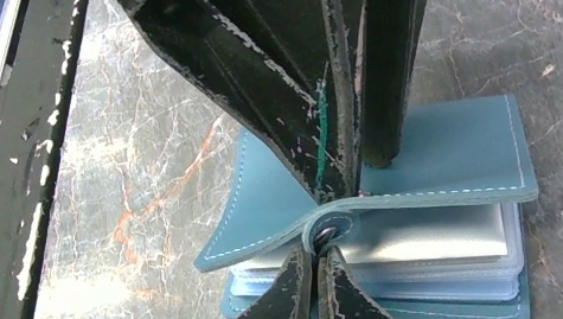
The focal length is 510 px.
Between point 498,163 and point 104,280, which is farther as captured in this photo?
point 104,280

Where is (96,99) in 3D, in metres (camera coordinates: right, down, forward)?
(-0.094, -0.031, 0.271)

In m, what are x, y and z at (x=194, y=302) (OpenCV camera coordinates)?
(-0.033, 0.056, 0.198)

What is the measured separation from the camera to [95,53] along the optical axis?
0.946 ft

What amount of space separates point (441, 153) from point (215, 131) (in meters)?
0.109

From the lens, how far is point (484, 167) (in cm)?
14.3

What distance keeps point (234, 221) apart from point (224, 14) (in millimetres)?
71

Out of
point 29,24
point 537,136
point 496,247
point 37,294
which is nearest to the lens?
point 496,247

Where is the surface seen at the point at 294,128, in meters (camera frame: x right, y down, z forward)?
(0.004, -0.008, 0.145)

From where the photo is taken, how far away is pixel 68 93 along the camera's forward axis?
281 mm

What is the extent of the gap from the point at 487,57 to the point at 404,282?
10.0cm

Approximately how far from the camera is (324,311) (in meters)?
0.088

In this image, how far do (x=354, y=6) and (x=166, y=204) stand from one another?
13.8cm

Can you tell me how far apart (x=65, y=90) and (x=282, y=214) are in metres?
0.174

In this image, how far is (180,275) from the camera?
206 millimetres

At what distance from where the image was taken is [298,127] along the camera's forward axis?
0.472 ft

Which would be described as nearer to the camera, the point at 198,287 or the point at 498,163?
the point at 498,163

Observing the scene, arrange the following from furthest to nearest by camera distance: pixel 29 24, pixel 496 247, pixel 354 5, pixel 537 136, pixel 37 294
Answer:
1. pixel 29 24
2. pixel 37 294
3. pixel 537 136
4. pixel 496 247
5. pixel 354 5

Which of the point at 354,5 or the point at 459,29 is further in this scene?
the point at 459,29

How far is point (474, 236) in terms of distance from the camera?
0.139m

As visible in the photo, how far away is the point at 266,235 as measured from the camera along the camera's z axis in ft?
0.520

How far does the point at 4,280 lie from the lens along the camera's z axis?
0.238m
